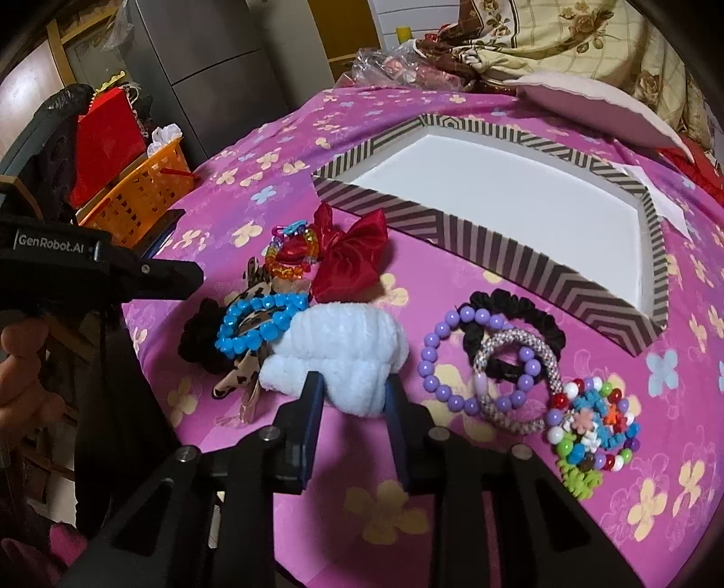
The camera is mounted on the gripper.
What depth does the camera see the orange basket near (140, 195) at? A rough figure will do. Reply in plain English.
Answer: Depth: 38 centimetres.
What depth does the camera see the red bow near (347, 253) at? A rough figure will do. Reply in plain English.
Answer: Depth: 20 centimetres.
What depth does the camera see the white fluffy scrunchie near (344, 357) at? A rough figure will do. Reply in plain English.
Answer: Depth: 13 centimetres.
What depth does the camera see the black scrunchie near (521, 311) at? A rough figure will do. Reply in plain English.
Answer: Depth: 15 centimetres.
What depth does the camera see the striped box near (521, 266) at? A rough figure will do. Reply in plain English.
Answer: Depth: 15 centimetres.
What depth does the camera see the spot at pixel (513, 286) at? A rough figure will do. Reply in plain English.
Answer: Depth: 17 centimetres.
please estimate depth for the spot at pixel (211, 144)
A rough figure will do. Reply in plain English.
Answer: I'd say 99 centimetres.
